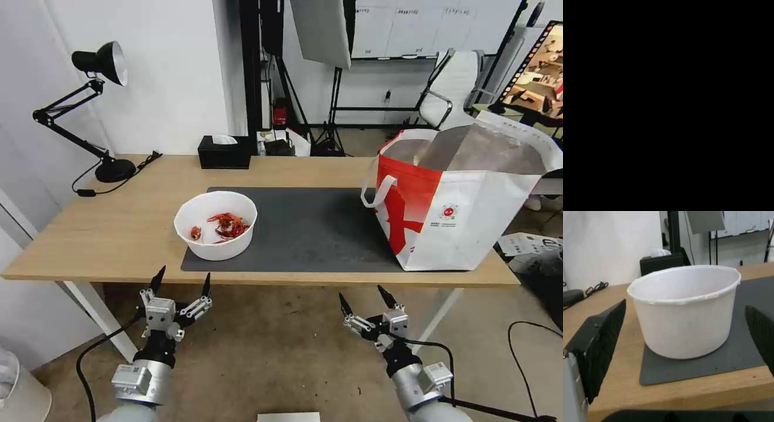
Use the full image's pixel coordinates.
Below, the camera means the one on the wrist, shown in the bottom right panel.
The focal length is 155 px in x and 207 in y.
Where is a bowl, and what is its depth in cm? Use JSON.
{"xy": [685, 310], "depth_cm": 22.7}
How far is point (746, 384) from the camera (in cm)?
21.8
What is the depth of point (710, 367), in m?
0.250
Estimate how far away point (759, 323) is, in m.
0.104
